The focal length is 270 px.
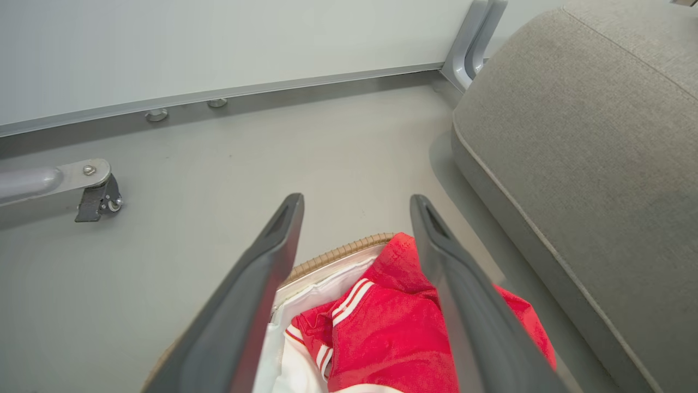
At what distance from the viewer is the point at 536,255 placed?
0.390 metres

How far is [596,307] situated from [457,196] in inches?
10.48

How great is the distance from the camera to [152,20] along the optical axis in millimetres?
340

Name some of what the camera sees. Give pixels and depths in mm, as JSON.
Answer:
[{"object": "black caster", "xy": [101, 199], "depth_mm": 347}, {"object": "basket", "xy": [337, 254], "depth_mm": 266}, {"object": "grey seat", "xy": [588, 152], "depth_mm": 291}]

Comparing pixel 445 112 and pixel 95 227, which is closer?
pixel 95 227

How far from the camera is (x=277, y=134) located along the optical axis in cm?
53.4

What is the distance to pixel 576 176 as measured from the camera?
1.011ft

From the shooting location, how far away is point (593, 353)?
40.0 centimetres

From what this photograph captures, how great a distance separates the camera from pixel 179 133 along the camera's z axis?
0.493 m

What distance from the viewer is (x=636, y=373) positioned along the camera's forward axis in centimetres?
29.7

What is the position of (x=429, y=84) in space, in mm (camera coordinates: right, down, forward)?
(214, -276, 719)

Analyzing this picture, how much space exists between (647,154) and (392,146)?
0.387 metres

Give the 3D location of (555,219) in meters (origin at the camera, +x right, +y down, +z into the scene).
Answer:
(0.269, 0.043, 0.342)

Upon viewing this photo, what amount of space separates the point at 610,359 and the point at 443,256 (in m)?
0.461

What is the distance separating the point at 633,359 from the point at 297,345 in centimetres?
39.9

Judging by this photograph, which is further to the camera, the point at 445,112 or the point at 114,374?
the point at 445,112

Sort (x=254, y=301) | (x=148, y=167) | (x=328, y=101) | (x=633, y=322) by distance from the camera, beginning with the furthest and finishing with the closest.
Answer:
(x=328, y=101) → (x=148, y=167) → (x=633, y=322) → (x=254, y=301)

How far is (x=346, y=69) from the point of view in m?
0.552
